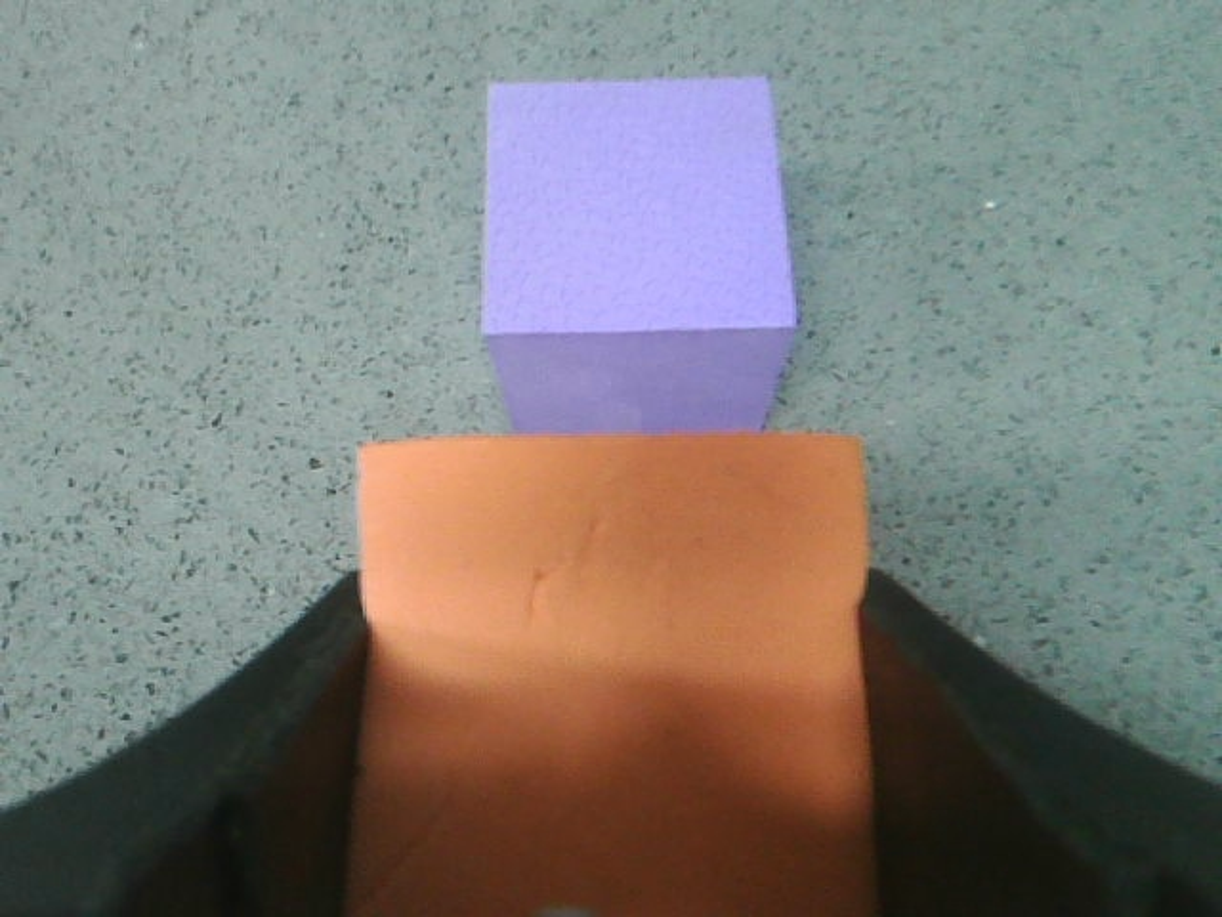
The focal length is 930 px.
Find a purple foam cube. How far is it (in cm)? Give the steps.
Pixel: (642, 314)
Endpoints: (485, 255), (787, 255)
Size in pixels = 787 - 485 = 302 px
Actual size ≈ 5.9 cm
Distance = focal length * actual size / size in pixels = 930 * 5.9 / 302 = 18.2 cm
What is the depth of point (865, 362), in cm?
23.8
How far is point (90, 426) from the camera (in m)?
0.23
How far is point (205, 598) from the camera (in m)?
0.22
